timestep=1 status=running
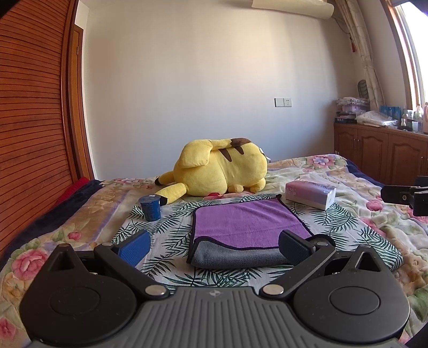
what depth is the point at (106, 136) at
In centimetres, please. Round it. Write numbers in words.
One hundred sixty-seven centimetres.

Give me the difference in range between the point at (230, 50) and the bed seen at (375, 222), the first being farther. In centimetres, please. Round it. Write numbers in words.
One hundred five centimetres.

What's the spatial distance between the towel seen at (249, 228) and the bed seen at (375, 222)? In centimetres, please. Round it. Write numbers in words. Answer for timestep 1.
Thirty-nine centimetres.

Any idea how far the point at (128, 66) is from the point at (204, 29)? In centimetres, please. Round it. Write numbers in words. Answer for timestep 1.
Seventy-nine centimetres.

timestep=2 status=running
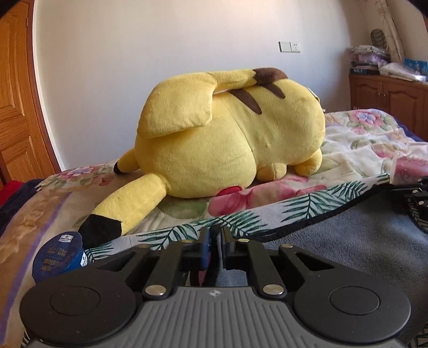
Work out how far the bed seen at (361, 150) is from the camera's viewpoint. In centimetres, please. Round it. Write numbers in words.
Forty-two centimetres.

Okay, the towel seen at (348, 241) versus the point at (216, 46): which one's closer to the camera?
The towel seen at (348, 241).

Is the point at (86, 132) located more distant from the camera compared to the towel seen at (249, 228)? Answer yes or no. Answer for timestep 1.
Yes.

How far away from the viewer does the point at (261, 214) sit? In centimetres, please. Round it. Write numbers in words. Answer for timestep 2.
Twenty-five centimetres.

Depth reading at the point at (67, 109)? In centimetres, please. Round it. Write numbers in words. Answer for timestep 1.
Seventy centimetres.

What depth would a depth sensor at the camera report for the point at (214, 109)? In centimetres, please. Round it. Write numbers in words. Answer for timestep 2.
Thirty-two centimetres.

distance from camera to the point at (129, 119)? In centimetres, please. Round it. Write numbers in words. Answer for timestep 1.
One hundred sixty-five centimetres.

